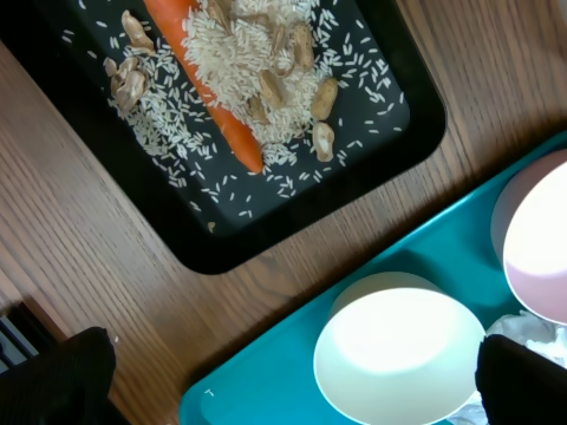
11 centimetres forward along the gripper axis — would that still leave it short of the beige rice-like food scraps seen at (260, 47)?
Yes
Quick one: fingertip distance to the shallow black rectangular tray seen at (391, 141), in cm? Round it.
19 centimetres
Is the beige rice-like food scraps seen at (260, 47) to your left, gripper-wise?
Yes
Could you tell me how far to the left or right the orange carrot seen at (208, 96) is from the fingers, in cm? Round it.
5 centimetres to the left
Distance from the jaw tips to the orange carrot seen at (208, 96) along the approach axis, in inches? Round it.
6 inches
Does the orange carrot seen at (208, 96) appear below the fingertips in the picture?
No
